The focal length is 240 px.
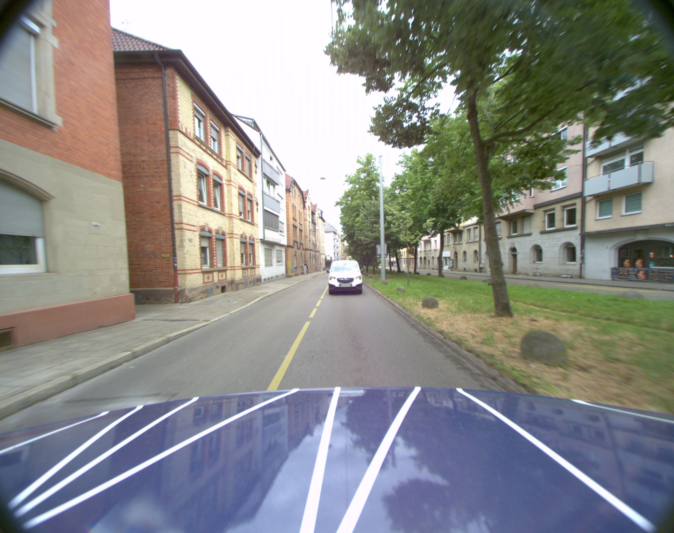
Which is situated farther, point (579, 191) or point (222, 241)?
point (579, 191)

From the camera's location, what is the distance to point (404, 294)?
33.3 feet

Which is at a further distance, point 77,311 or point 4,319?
point 77,311

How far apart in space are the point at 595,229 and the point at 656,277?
4664 mm

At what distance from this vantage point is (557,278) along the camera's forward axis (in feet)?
63.4

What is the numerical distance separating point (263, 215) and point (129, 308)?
12907 mm

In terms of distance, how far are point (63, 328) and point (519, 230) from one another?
32.2m

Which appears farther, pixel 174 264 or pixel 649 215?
pixel 649 215

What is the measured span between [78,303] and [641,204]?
27.0m

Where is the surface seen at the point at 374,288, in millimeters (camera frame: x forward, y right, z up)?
(14051, 2138, -1138)

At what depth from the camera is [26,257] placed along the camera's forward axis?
17.2 feet

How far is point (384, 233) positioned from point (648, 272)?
16.0 meters

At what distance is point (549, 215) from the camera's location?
21504 millimetres

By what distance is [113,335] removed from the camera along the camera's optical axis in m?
5.91

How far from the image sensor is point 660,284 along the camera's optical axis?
13.5m

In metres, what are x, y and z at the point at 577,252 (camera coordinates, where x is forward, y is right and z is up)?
(18.65, 18.85, 1.32)

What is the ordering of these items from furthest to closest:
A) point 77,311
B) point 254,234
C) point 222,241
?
point 254,234 > point 222,241 > point 77,311

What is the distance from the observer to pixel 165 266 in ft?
32.9

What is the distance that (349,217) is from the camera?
27.4 m

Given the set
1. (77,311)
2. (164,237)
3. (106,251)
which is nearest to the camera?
(77,311)

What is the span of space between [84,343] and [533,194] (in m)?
31.1

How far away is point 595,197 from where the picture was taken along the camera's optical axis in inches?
678

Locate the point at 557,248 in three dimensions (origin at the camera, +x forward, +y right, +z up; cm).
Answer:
(2034, 1886, 172)
